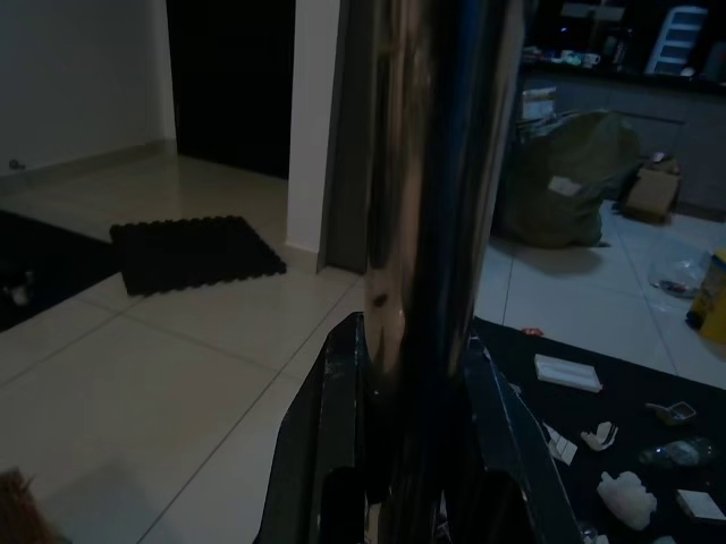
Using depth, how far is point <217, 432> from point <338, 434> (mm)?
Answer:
934 mm.
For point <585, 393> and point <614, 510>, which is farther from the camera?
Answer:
Point <585, 393>.
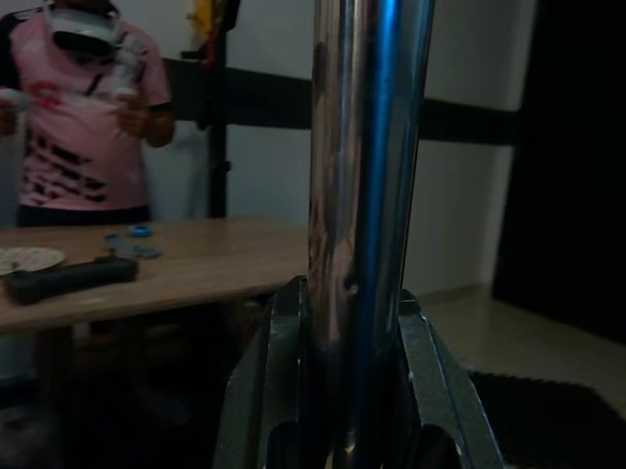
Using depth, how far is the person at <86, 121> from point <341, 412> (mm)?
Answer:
1113 mm.
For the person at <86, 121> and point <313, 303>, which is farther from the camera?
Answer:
The person at <86, 121>.
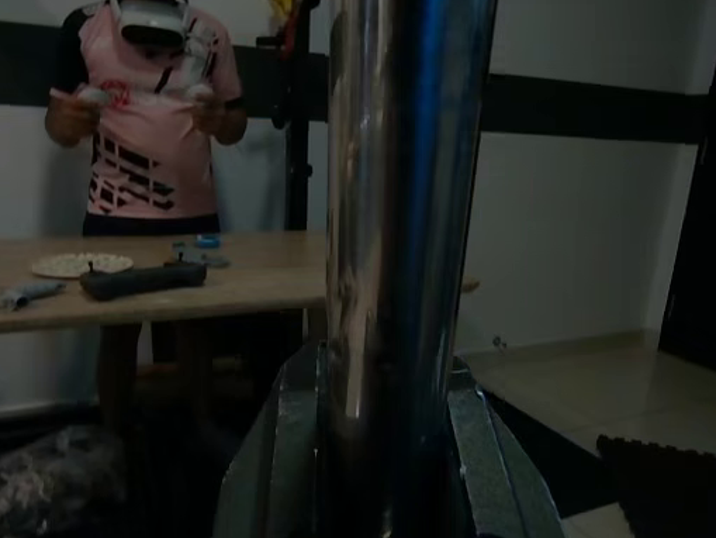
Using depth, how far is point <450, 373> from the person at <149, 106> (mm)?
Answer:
1271 mm.
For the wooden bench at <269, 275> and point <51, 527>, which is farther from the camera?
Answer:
Point <51, 527>.
